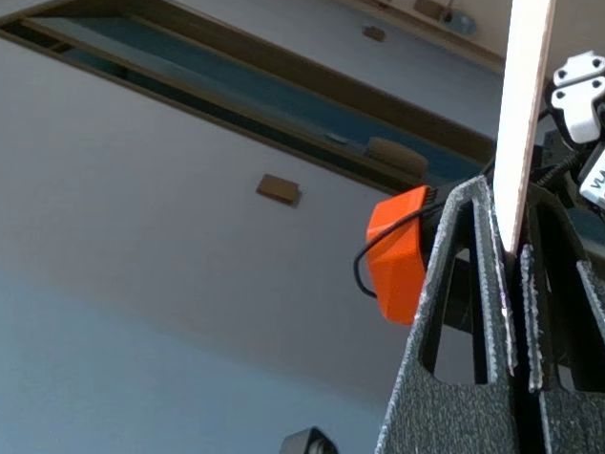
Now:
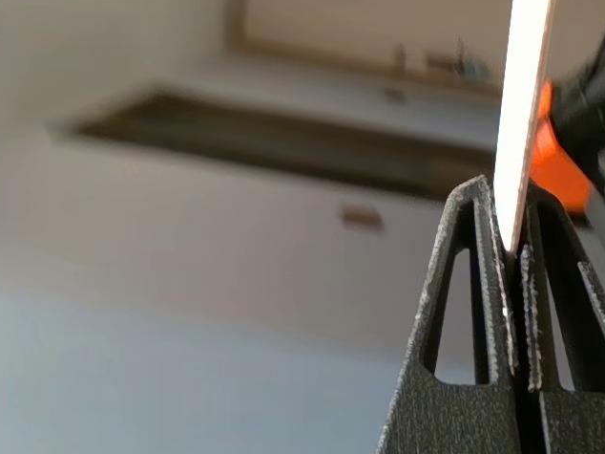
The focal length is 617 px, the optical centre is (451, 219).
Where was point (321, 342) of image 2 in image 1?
[189, 330]
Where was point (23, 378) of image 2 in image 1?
out of view
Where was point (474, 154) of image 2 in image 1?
[426, 126]
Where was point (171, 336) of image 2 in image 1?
[42, 299]
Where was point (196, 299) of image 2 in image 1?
[77, 263]
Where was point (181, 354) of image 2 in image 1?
[51, 316]
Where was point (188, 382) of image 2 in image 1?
[54, 341]
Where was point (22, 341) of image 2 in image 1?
out of view
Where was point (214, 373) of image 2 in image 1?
[80, 338]
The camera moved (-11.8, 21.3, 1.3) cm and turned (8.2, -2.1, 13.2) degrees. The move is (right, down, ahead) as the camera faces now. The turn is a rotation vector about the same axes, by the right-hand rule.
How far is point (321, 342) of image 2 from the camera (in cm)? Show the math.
In image 1: (189, 330)
Lens distortion: small
With the camera's turn undone = (189, 330) rotated by (-8.2, 2.1, -13.2) degrees = (248, 478)
Shift in y = 478 − 342 = 136 px
Pixels from centre = 478 − 219 = 259 px
Depth = (focal length × move down − pixels from centre × move ahead) / shift = (617 × 21.3 − 259 × 1.3) / 136 = (13142.1 − 336.7) / 136 = 12805.4 / 136 = 94.2 cm
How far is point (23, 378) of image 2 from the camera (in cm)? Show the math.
In image 1: out of view, so can't triangulate
Depth ≈ 88.1 cm
